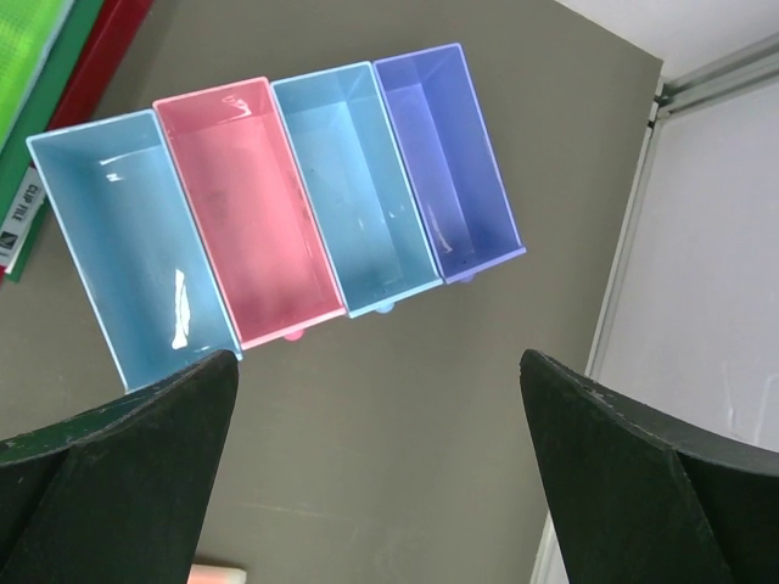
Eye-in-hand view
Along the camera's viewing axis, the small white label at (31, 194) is 0.327 m out.
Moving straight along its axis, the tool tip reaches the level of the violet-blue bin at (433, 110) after 0.313 m.
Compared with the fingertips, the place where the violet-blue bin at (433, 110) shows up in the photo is higher.
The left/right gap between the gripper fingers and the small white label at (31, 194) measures 0.244 m to the left.
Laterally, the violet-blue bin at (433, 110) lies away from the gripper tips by 0.044 m to the right.
